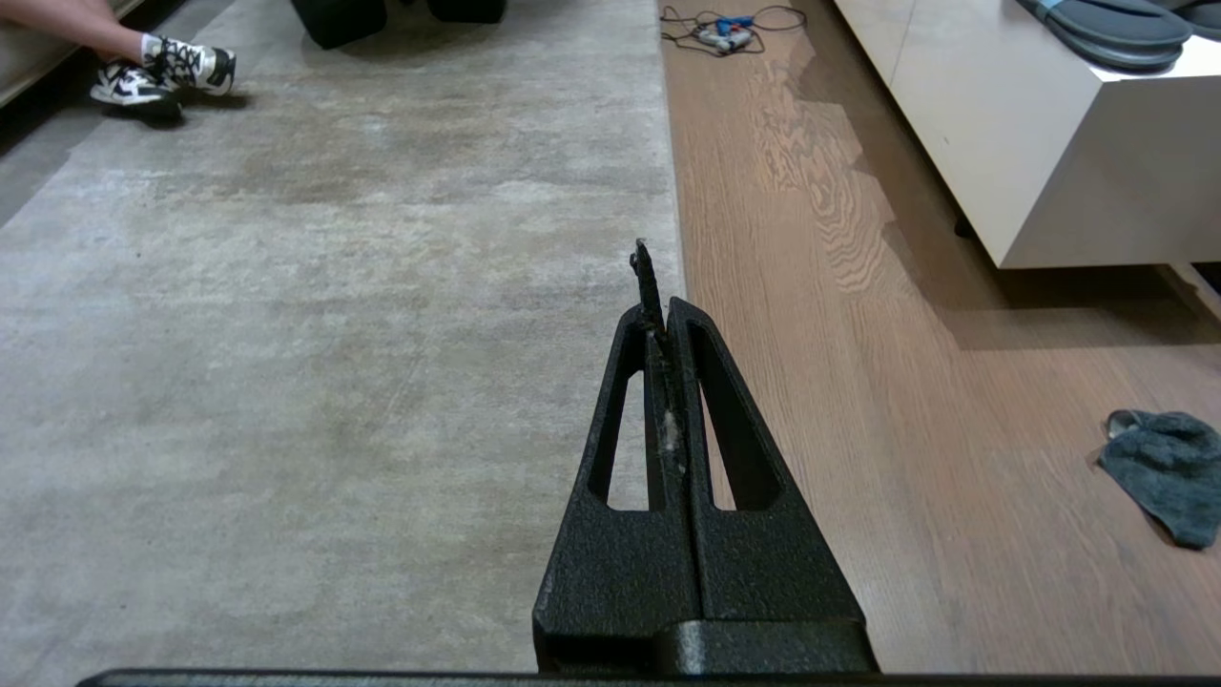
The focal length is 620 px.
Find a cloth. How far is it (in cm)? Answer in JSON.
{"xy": [1164, 472], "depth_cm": 80.5}
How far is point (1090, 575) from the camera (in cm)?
74.2
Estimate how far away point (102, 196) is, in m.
1.344
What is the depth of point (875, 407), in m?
0.917
